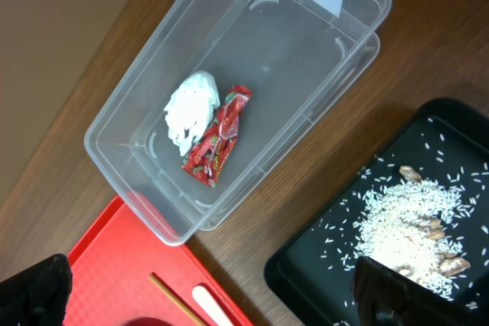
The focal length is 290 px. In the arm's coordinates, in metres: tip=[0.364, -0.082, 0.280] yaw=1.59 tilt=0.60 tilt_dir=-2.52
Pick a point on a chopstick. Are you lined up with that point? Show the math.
Chopstick: at (184, 308)
Going straight down, the gripper lands at: (296, 203)
Gap right in the image ≈ -0.153 m
Gap up in the image ≈ -0.152 m
Image right, in the arm's axes = (cos(yaw), sin(yaw)) = (cos(1.59), sin(1.59)) = (-0.019, 1.000)
Image up, in the arm's axes = (-sin(yaw), cos(yaw)) = (-1.000, -0.019)
Move = gap right × image right + gap up × image up = -0.153 × (-0.019, 1.000) + (-0.152) × (-1.000, -0.019) = (0.155, -0.150) m
Goal = tip + move = (0.364, -0.082) + (0.155, -0.150) = (0.519, -0.232) m
Distance to move = √(0.155² + (-0.150)²) = 0.216 m
Lined up (within 0.02 m)? 0.216 ≥ 0.02, so no
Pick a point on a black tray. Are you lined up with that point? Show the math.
Black tray: at (311, 286)
Going straight down, the gripper lands at: (296, 203)
Gap right in the image ≈ 0.016 m
Gap up in the image ≈ -0.099 m
Image right, in the arm's axes = (cos(yaw), sin(yaw)) = (cos(1.59), sin(1.59)) = (-0.019, 1.000)
Image up, in the arm's axes = (-sin(yaw), cos(yaw)) = (-1.000, -0.019)
Move = gap right × image right + gap up × image up = 0.016 × (-0.019, 1.000) + (-0.099) × (-1.000, -0.019) = (0.099, 0.018) m
Goal = tip + move = (0.364, -0.082) + (0.099, 0.018) = (0.463, -0.064) m
Distance to move = √(0.099² + 0.018²) = 0.101 m
Lined up (within 0.02 m)? 0.101 ≥ 0.02, so no
